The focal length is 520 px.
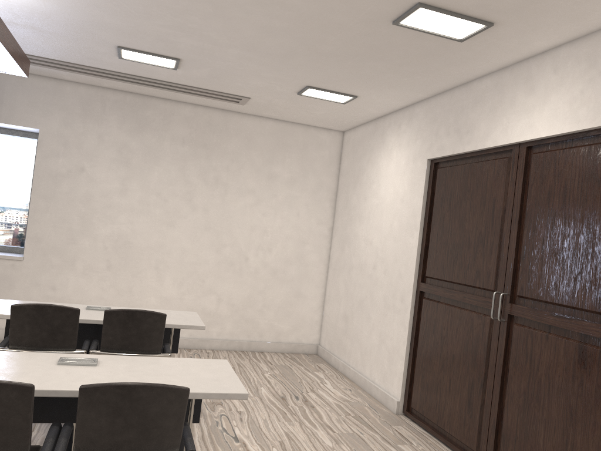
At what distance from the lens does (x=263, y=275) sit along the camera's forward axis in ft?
21.5

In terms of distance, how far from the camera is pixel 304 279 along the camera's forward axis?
6.72 m

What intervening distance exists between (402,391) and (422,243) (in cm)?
136

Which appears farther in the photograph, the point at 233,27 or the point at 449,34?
the point at 233,27

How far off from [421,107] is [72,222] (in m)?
3.99

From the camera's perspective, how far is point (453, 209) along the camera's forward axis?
437cm

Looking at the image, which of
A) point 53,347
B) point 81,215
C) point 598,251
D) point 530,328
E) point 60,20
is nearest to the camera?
point 598,251

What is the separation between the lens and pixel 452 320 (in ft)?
13.8

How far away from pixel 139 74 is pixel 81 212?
1747 millimetres

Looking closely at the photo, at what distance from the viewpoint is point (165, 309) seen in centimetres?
620

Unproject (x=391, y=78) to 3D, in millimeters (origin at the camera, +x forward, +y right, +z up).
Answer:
(4429, 777, 1253)

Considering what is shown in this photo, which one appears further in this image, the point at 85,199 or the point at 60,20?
the point at 85,199

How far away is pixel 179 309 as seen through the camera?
6.25 m

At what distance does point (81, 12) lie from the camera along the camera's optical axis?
148 inches

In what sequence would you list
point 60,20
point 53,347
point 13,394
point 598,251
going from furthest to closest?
1. point 60,20
2. point 53,347
3. point 598,251
4. point 13,394

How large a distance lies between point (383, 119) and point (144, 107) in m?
2.77

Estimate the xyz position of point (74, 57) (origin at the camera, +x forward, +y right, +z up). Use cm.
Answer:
(491, -213, 158)

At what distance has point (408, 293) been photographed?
4.82 meters

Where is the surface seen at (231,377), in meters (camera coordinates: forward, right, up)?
(2.56, -0.34, -0.75)

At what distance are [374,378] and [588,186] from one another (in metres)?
2.97

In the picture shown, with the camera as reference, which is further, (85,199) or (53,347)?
(85,199)

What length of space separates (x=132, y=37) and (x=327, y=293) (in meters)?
3.91

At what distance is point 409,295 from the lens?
15.7 ft
